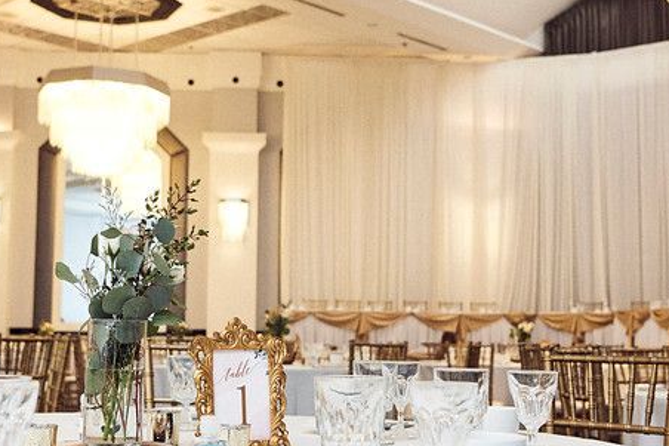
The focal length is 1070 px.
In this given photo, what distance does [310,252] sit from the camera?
40.6ft

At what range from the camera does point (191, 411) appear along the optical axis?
2.06 meters

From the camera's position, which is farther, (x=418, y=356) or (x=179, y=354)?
(x=418, y=356)

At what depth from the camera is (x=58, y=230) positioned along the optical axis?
12372 millimetres

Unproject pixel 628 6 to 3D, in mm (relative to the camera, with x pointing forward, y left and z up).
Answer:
(12065, -3304, 2428)

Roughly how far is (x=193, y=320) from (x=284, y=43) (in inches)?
131

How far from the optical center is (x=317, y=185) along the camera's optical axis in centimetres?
1248

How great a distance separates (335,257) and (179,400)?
10320 millimetres

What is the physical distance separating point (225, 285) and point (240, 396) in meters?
10.4

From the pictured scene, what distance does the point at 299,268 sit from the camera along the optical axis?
12.3m

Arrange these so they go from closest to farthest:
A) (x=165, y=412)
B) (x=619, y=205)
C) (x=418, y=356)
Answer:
(x=165, y=412), (x=418, y=356), (x=619, y=205)

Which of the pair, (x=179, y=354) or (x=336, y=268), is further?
(x=336, y=268)

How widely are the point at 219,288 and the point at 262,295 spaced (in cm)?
53

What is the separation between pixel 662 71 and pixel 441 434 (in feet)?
35.8

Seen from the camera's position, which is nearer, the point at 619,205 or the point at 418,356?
the point at 418,356

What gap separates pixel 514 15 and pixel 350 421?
36.6 feet

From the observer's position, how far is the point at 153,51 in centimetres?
1249

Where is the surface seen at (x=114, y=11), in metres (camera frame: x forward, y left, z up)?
(11.06, 2.27, 2.18)

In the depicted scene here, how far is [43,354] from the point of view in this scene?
5.17 metres

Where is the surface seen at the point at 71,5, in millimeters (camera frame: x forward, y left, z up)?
(10889, 2666, 2204)

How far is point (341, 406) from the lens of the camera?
1.38 metres

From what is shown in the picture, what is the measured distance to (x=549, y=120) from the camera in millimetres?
12411

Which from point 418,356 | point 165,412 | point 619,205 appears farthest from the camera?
point 619,205
